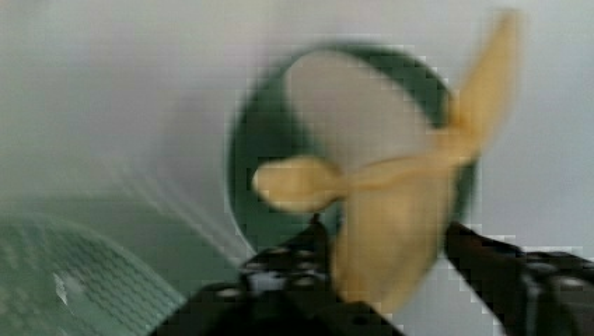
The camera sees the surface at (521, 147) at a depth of 269 millimeters.
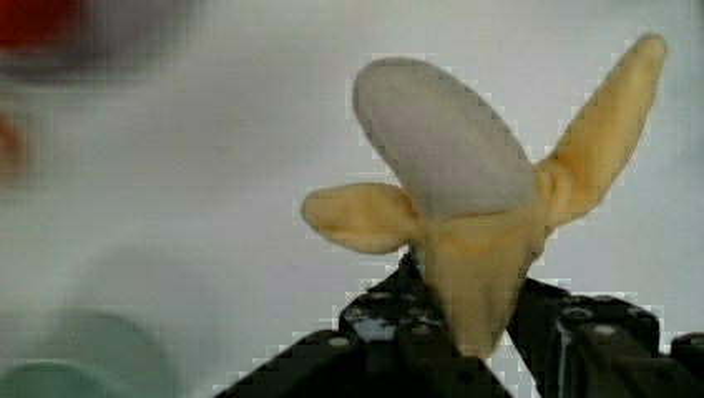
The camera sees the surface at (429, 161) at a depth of 154 millimeters.
